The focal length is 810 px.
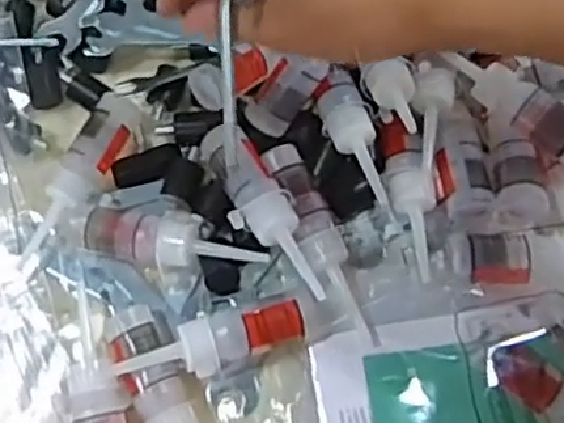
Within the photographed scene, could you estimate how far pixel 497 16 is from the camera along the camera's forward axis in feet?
0.991

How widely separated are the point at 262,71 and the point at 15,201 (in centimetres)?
15.9

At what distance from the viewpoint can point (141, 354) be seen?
415 mm

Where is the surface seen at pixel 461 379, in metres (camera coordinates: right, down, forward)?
(0.086, 0.079, 0.412)

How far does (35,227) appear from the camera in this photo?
454 millimetres

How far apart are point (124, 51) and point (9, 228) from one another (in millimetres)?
129

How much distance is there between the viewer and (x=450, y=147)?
1.471 ft

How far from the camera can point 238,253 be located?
0.431 meters

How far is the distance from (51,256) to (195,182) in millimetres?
89

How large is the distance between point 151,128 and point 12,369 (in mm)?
152

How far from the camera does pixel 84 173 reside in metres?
0.451

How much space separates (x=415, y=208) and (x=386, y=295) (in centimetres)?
4.9

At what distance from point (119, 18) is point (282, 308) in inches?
8.03

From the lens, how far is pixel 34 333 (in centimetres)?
43.6

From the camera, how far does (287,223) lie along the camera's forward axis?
1.368 feet

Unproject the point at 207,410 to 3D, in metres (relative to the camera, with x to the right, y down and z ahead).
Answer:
(-0.038, 0.099, 0.425)

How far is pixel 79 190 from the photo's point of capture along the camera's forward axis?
449 mm

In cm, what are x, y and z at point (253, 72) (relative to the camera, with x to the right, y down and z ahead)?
(-1.6, -7.7, 43.9)
